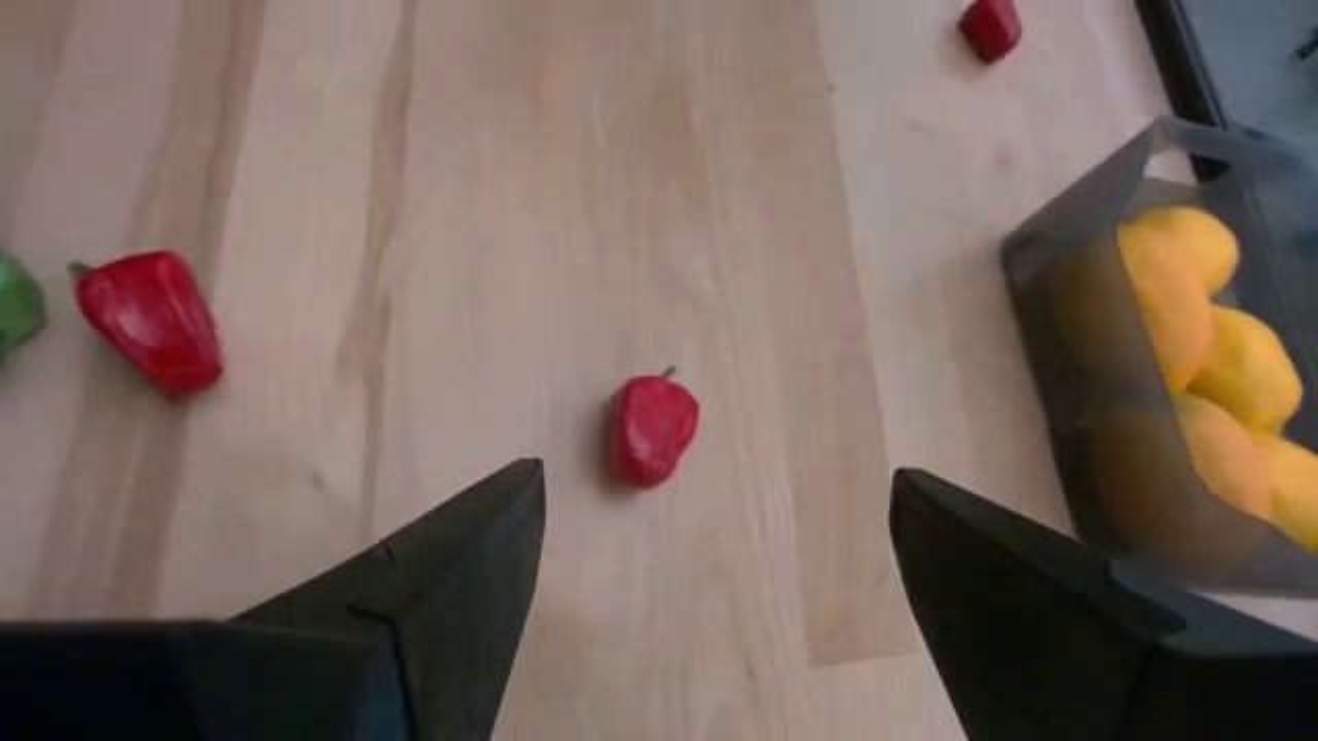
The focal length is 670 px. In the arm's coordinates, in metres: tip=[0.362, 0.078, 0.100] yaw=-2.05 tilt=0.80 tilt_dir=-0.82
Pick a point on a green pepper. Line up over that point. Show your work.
Green pepper: pixel (21, 291)
Going straight down, the gripper lands at: (578, 562)
Error right in the picture ≈ -0.147 m
Error up in the picture ≈ 0.055 m
Picture right, in the arm's axes = (cos(yaw), sin(yaw)) = (cos(-2.05), sin(-2.05)) = (-0.461, -0.887)
Picture up, in the arm's axes = (-sin(yaw), cos(yaw)) = (0.887, -0.461)
Move = error right × picture right + error up × picture up = -0.147 × (-0.461, -0.887) + 0.055 × (0.887, -0.461) = (0.117, 0.105) m
Target = tip + move = (0.362, 0.078) + (0.117, 0.105) = (0.479, 0.183) m
Length of the move = √(0.117² + 0.105²) = 0.157 m
Lined up before the move (within 0.02 m)? 0.157 ≥ 0.02, so no
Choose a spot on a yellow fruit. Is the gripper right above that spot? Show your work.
Yellow fruit: pixel (1201, 237)
Going straight down, the gripper lands at: (578, 562)
Error right in the picture ≈ 0.287 m
Error up in the picture ≈ 0.156 m
Picture right, in the arm's axes = (cos(yaw), sin(yaw)) = (cos(-2.05), sin(-2.05)) = (-0.461, -0.887)
Picture up, in the arm's axes = (-sin(yaw), cos(yaw)) = (0.887, -0.461)
Move = error right × picture right + error up × picture up = 0.287 × (-0.461, -0.887) + 0.156 × (0.887, -0.461) = (0.006, -0.326) m
Target = tip + move = (0.362, 0.078) + (0.006, -0.326) = (0.368, -0.248) m
Length of the move = √(0.006² + (-0.326)²) = 0.326 m
Lined up (within 0.02 m)? 0.326 ≥ 0.02, so no
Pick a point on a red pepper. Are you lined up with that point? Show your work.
Red pepper: pixel (139, 297)
Going straight down, the gripper lands at: (578, 562)
Error right in the picture ≈ -0.121 m
Error up in the picture ≈ 0.054 m
Picture right, in the arm's axes = (cos(yaw), sin(yaw)) = (cos(-2.05), sin(-2.05)) = (-0.461, -0.887)
Picture up, in the arm's axes = (-sin(yaw), cos(yaw)) = (0.887, -0.461)
Move = error right × picture right + error up × picture up = -0.121 × (-0.461, -0.887) + 0.054 × (0.887, -0.461) = (0.104, 0.082) m
Target = tip + move = (0.362, 0.078) + (0.104, 0.082) = (0.466, 0.160) m
Length of the move = √(0.104² + 0.082²) = 0.132 m
Lined up (within 0.02 m)? 0.132 ≥ 0.02, so no
